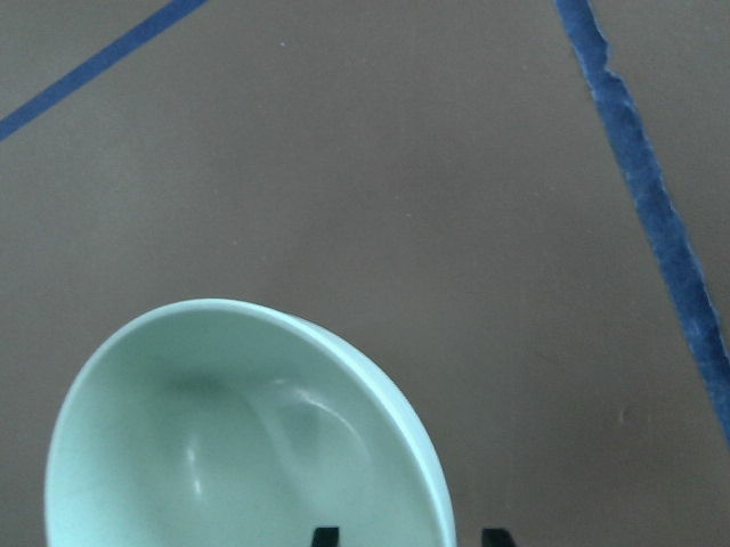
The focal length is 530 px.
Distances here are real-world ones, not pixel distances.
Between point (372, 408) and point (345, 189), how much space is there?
79 mm

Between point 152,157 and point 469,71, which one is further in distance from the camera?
point 152,157

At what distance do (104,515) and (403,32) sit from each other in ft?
0.654

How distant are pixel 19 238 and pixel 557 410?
0.848 ft

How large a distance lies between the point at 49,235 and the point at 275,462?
161mm

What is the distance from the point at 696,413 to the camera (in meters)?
0.150

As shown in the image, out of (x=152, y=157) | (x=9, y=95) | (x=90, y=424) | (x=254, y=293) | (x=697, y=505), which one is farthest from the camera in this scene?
(x=9, y=95)

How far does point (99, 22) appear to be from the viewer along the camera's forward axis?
0.799 feet

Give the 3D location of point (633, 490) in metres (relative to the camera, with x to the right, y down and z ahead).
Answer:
(0.079, 0.065, 0.156)

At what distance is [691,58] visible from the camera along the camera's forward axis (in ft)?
0.499

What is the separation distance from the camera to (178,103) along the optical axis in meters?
0.225

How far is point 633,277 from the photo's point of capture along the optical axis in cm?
15.7

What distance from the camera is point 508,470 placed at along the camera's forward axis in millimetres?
170

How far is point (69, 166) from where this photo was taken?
0.250 metres

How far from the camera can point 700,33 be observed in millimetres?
151

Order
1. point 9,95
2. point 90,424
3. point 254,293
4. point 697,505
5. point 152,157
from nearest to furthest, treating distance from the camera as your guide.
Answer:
point 697,505, point 90,424, point 254,293, point 152,157, point 9,95

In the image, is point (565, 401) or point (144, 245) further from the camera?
point (144, 245)

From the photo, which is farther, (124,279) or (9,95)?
(9,95)

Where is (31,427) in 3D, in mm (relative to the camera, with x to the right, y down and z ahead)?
(-164, 77, 257)

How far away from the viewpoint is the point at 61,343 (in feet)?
0.820

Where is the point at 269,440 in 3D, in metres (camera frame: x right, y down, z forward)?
(-0.035, 0.062, 0.192)

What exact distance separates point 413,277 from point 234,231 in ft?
0.254

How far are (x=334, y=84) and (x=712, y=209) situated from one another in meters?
0.130
